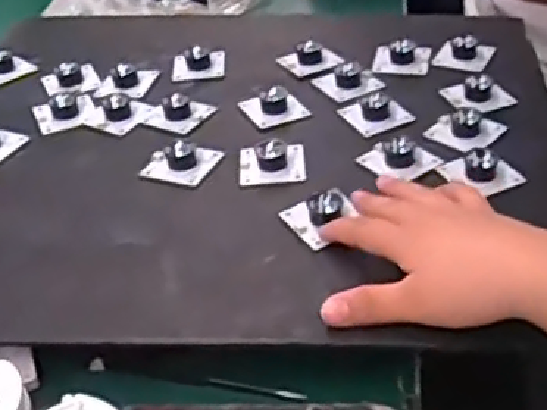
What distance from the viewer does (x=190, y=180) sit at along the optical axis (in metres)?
0.58

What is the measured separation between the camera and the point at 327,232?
0.51 meters

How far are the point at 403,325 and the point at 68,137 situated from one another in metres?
0.32

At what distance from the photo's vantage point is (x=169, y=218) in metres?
0.55

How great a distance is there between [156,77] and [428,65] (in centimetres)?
22.5

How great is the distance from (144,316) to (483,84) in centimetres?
31.5

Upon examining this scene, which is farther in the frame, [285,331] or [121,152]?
[121,152]

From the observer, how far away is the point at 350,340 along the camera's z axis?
45.5cm

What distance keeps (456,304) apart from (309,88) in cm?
29.1

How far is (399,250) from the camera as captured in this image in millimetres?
464

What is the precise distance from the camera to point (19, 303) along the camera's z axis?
0.50 m

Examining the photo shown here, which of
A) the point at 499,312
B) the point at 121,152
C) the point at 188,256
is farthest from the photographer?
the point at 121,152

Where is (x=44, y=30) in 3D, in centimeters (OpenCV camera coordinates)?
(-22.4, -17.3, 85.1)

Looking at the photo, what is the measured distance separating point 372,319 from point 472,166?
0.16 m

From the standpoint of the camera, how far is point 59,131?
654 mm

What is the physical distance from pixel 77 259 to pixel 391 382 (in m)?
0.20

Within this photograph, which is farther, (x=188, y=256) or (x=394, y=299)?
(x=188, y=256)

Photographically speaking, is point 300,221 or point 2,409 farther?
point 300,221

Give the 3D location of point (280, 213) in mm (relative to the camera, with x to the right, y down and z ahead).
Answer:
(5, 5, 540)

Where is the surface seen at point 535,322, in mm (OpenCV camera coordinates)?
(128, 57, 407)

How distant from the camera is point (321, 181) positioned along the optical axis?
0.57 m

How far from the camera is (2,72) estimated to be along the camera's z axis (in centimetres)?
73.7

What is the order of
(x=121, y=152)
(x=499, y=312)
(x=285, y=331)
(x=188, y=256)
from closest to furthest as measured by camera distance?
(x=499, y=312) → (x=285, y=331) → (x=188, y=256) → (x=121, y=152)
